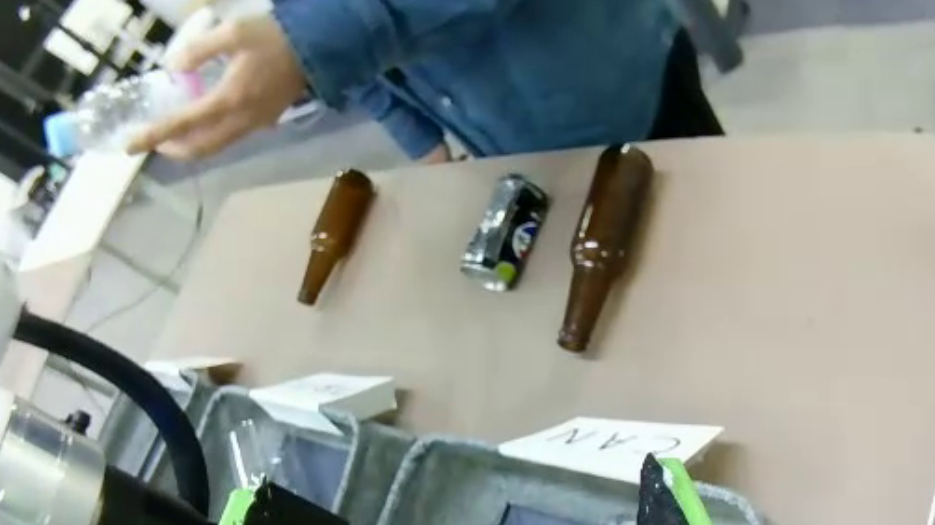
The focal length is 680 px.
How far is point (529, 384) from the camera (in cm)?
61.0
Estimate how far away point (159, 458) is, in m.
0.789
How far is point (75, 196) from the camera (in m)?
2.364
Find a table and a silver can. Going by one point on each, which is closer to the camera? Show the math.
Table: pixel (801, 298), depth ≈ 46.9 cm
Silver can: pixel (501, 231), depth ≈ 66.1 cm
Compare the depths: 46.9 < 66.1
Closer to the camera: table
